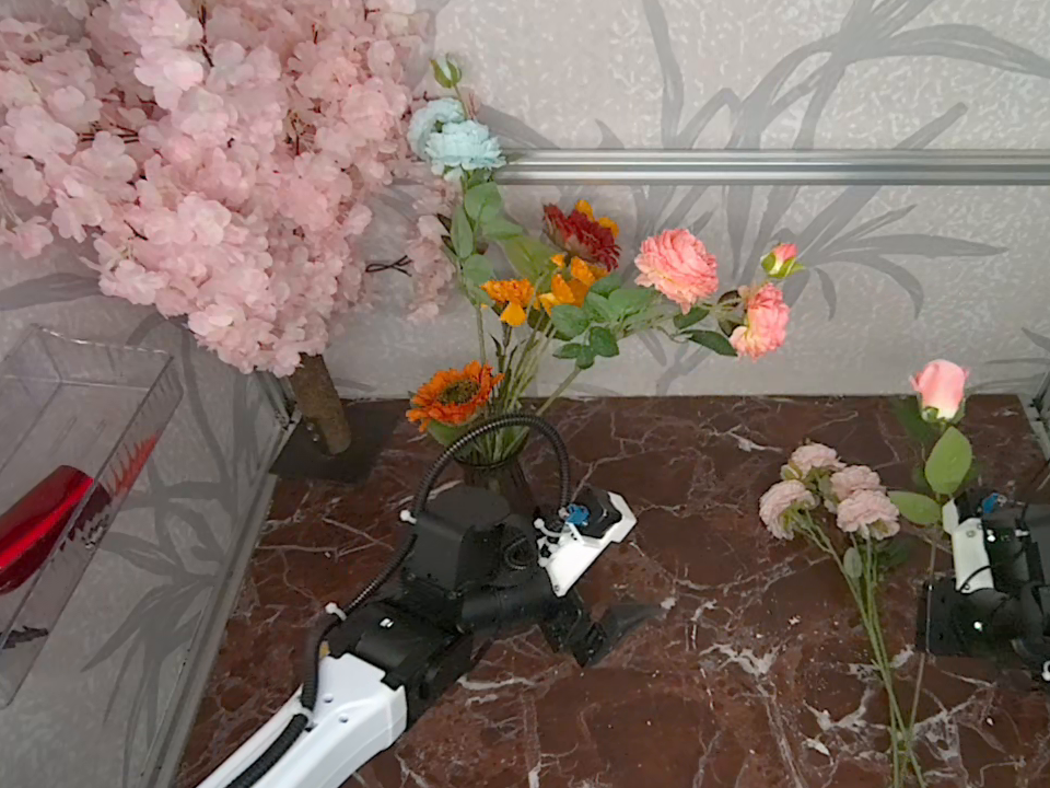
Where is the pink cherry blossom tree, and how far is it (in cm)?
(271, 195), 80.7 cm
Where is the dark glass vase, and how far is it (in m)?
(482, 489), 0.637 m
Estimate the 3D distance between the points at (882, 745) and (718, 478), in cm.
41.4
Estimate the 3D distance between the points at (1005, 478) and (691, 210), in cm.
58.1
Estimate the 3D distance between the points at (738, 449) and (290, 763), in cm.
80.7
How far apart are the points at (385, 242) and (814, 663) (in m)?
0.768
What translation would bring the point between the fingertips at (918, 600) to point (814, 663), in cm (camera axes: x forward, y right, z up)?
15.7, -6.8, -10.1
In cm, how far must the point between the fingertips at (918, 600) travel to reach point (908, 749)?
19.8
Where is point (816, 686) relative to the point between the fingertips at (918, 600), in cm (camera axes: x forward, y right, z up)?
14.0, -6.9, -12.3
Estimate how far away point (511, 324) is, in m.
0.887
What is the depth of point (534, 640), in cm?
97.9
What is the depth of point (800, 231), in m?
1.070
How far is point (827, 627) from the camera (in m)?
0.990
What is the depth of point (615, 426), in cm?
121.1
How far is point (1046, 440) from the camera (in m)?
1.222
